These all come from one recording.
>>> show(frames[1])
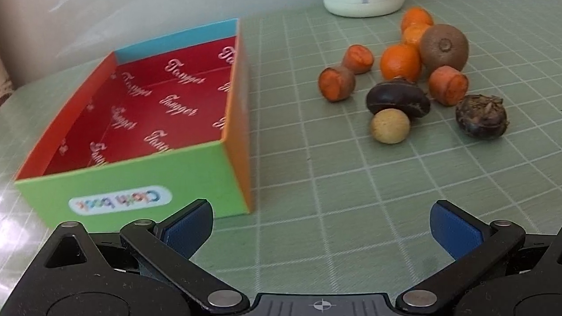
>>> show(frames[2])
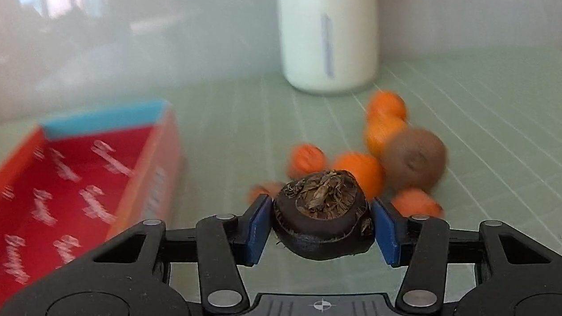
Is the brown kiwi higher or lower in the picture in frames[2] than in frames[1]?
Lower

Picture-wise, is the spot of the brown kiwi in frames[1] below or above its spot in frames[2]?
Above

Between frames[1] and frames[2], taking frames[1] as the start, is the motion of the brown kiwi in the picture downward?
Yes

